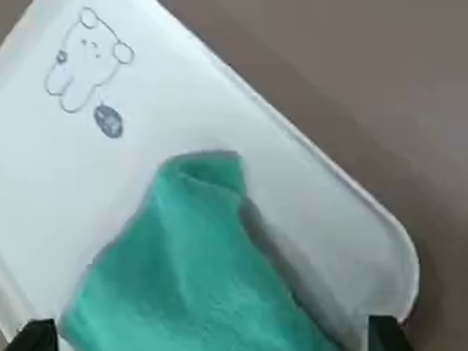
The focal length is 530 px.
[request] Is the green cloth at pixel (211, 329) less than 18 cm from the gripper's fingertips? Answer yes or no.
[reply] yes
